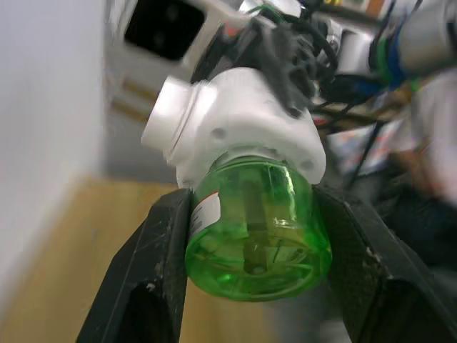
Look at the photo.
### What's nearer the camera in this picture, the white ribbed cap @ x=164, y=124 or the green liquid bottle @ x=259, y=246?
green liquid bottle

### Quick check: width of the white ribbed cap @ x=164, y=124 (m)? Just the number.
0.011

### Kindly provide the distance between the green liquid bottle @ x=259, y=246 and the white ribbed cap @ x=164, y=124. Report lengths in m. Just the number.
0.053

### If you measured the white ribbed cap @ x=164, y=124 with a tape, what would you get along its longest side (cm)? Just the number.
2.9

